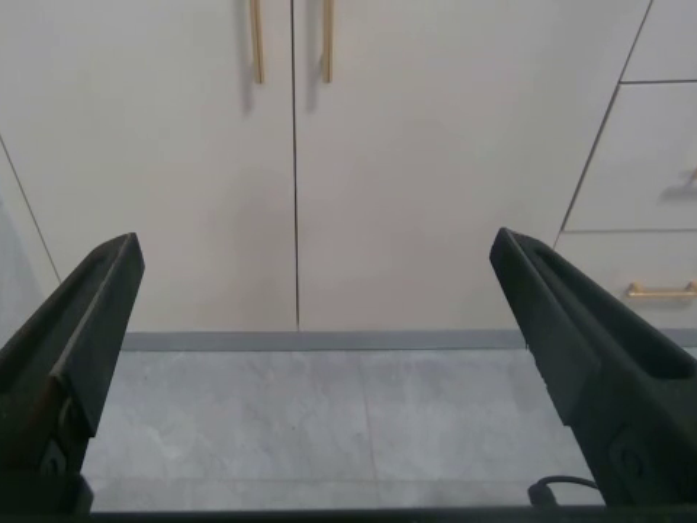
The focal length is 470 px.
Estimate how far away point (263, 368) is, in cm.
91.1
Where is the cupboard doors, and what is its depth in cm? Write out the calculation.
Position in the image: (431, 146)
Endpoints: (298, 164), (583, 164)
Span in pixels = 583 - 298 = 285 px
Physical span ~ 37.7 cm
Distance = focal length * physical span / span in pixels = 470 * 37.7 / 285 = 62.2 cm
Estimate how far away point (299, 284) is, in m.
0.768
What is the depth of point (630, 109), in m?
0.571
